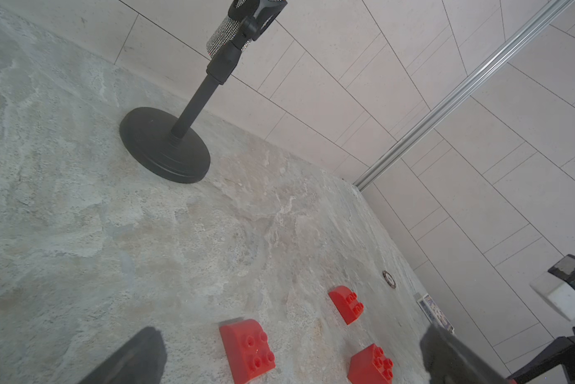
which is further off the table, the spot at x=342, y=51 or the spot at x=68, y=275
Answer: The spot at x=342, y=51
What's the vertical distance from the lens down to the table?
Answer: ~0.208m
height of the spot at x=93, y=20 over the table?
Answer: ~0.030m
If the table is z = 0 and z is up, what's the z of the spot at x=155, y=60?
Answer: ~0.024m
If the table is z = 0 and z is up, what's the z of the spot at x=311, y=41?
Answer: ~0.196m
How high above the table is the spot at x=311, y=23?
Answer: ~0.217m
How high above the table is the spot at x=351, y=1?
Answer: ~0.288m
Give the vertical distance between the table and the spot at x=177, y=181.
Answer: ~0.000m
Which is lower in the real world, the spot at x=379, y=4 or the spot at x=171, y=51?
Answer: The spot at x=171, y=51
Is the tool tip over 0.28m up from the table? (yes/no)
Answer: No
